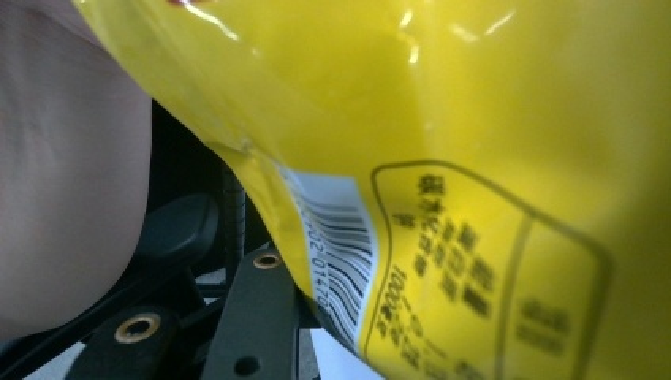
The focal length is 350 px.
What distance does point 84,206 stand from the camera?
7.20 inches

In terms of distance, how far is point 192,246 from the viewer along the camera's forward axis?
10.38 inches

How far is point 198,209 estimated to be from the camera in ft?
0.969

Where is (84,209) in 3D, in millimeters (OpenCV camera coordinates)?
(-134, 11, 183)

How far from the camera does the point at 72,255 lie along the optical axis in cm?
19.1

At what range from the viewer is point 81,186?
177 mm

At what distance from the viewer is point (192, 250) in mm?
264

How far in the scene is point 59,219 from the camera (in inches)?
7.01

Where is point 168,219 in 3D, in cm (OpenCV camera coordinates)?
(-14.2, 2.5, 29.2)

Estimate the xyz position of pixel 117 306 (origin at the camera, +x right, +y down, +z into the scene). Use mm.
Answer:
(-163, 88, 256)

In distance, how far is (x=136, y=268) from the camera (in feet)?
0.837

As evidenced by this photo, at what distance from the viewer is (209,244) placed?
0.274 metres
